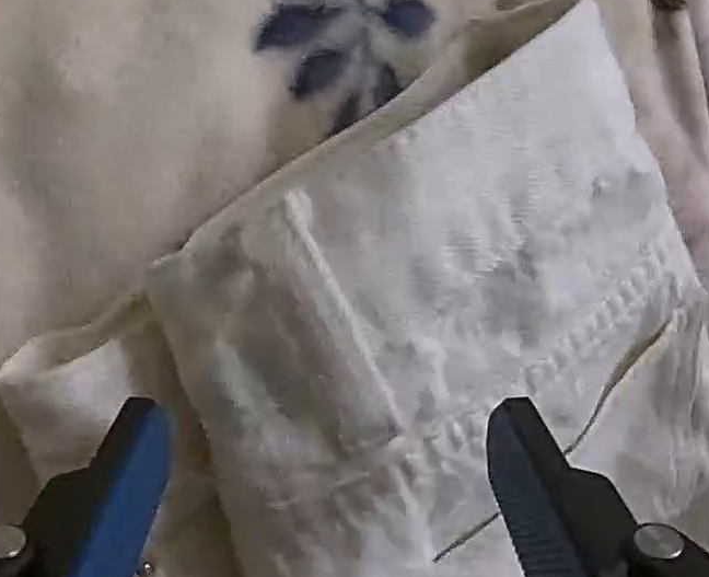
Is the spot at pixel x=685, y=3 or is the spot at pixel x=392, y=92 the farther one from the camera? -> spot at pixel x=685, y=3
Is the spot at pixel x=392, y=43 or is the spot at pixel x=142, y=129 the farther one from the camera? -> spot at pixel x=392, y=43
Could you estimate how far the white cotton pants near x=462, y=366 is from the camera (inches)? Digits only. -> 6.1
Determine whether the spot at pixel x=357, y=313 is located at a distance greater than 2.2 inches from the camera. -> Yes
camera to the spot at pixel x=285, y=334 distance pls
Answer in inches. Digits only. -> 5.4
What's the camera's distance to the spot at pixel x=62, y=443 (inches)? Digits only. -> 5.1
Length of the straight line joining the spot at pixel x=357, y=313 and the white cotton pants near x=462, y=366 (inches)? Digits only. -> 1.2
